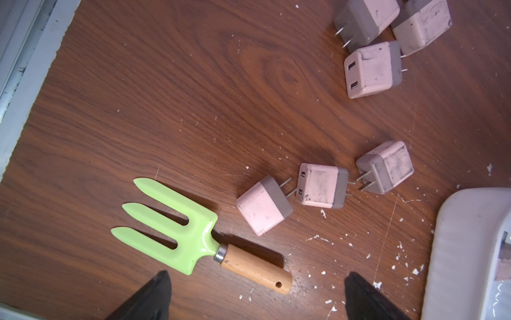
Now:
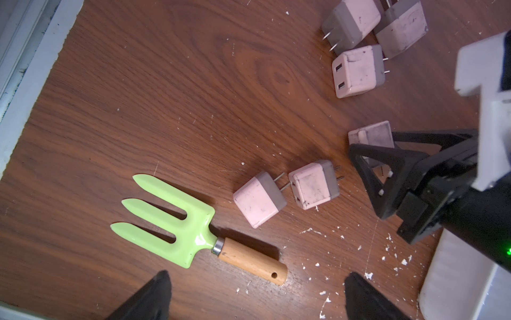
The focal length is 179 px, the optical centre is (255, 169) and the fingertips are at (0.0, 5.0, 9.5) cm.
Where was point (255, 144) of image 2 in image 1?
[260, 148]
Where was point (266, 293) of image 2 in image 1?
[269, 301]
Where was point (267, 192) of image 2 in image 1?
[273, 199]
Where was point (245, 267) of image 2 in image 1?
[249, 275]
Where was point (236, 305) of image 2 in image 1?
[239, 312]
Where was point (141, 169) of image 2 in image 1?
[142, 172]
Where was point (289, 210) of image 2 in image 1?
[295, 216]
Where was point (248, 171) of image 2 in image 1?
[252, 175]
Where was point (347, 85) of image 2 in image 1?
[361, 85]
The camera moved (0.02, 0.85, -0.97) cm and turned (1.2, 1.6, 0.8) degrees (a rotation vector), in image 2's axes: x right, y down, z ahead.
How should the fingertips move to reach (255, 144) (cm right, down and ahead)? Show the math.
In image 1: (260, 148)
Lens distortion: small
Corrected for the turn = (260, 148) rotated by (-1.2, -1.6, -0.8) degrees = (255, 152)
Parallax in y = 152 - 144 = 8 px, too small to triangulate
Depth by eye ≈ 20.7 cm
Right of the camera ≈ 0.0 cm
Down from the camera ≈ -2.6 cm
From the fingertips = (right, down, depth) - fingertips = (0.0, -2.6, 20.7) - (0.0, 5.0, 9.5) = (0.0, -7.6, 11.2) cm
Would closing now pinch that exact spot? no
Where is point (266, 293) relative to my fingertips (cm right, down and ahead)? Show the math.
In image 1: (269, 301)
Lens distortion: small
Corrected for the turn = (269, 301) rotated by (-1.2, -1.6, -0.8) degrees = (266, 306)
Parallax in y = 306 - 293 = 13 px
Pixels from centre = 306 - 169 = 137 px
Depth = (focal length × move down - pixels from centre × move ahead) / parallax = (179 × 0.85 - 137 × (-0.97)) / 13 = (152.15 - (-132.89)) / 13 = 285.04 / 13 = 21.9 cm
Right of the camera ≈ 1.3 cm
Down from the camera ≈ 14.1 cm
From the fingertips = (right, down, depth) - fingertips = (1.3, 14.1, 21.9) - (0.0, 5.0, 9.5) = (1.3, 9.1, 12.4) cm
Would closing now pinch that exact spot? no
